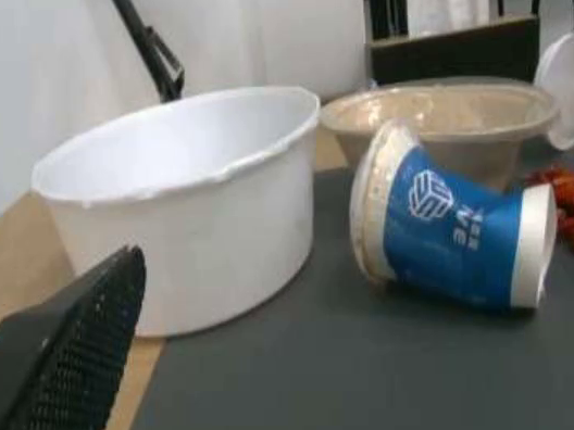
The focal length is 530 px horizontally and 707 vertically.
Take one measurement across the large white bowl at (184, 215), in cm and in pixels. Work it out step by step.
Real size ≈ 17.8 cm
Edge pixels: (68, 254), (311, 173)
Apparent size = sqrt((311 - 68)^2 + (254 - 173)^2) = 256 px
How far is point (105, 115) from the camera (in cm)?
87.2
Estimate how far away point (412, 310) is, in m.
0.354
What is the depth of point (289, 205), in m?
0.389
